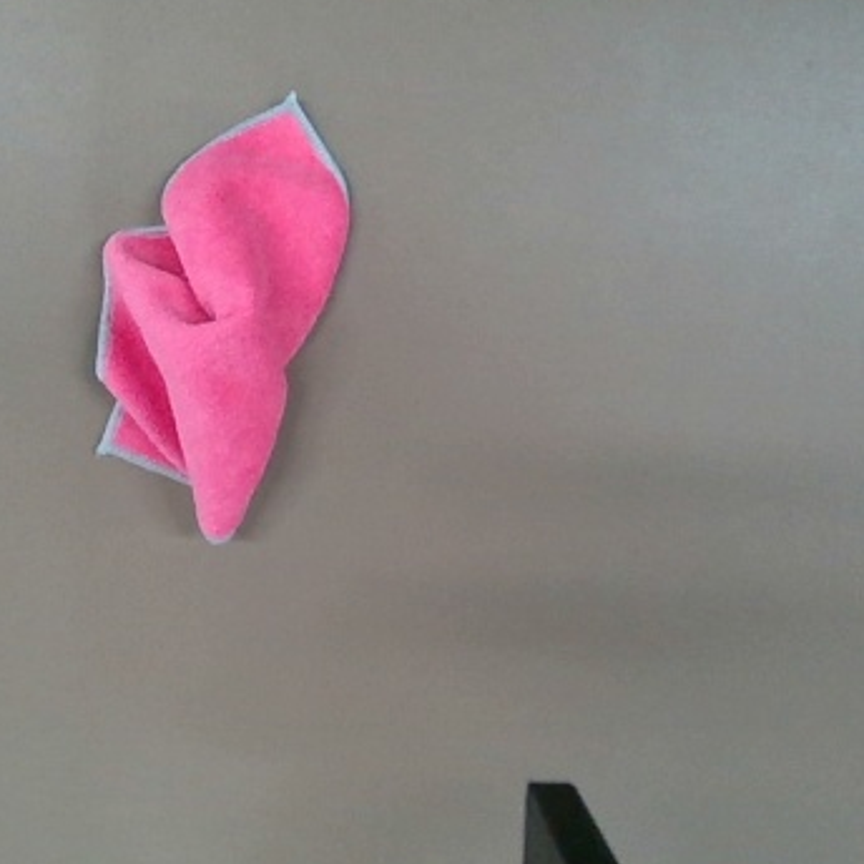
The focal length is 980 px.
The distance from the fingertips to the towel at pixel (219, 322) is 34.6 centimetres.
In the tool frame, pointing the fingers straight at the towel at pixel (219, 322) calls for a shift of 3.2 centimetres to the left and 8.4 centimetres up.
